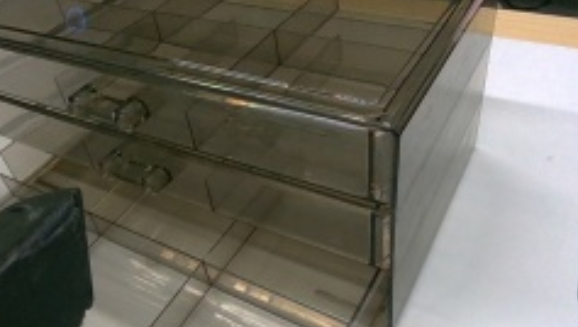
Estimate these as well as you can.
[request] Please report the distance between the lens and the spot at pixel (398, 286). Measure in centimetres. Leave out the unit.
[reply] 20.2
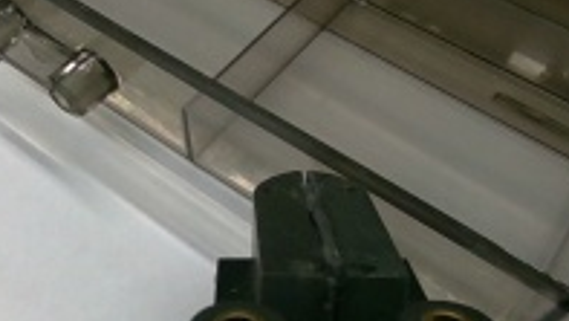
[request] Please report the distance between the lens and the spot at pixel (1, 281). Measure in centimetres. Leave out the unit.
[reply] 11.9
